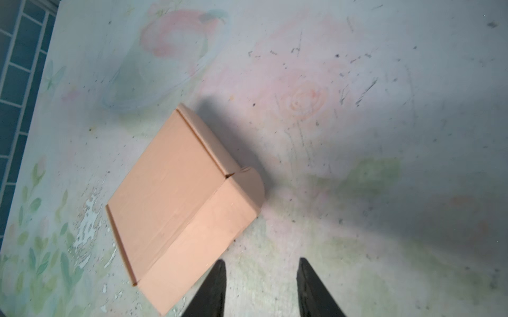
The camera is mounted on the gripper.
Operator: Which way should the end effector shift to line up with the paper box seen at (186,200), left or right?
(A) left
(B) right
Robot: A
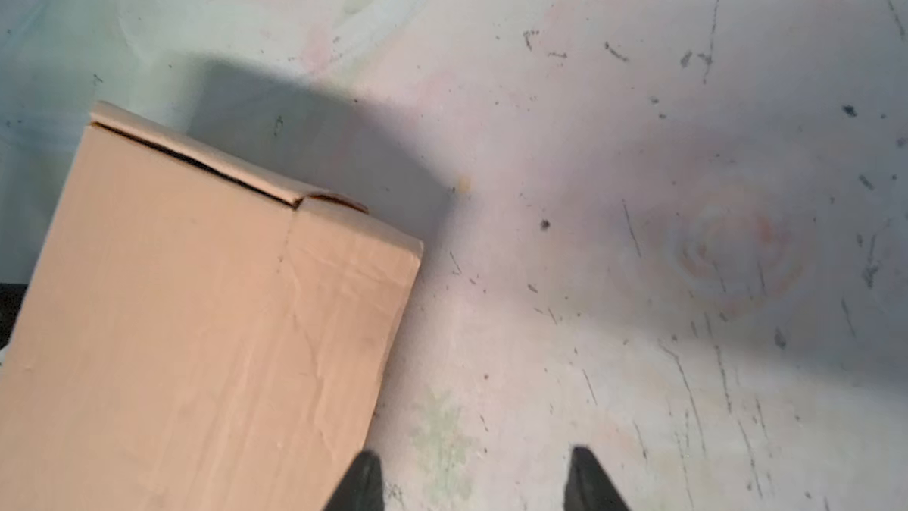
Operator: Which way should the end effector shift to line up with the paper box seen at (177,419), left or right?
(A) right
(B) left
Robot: B
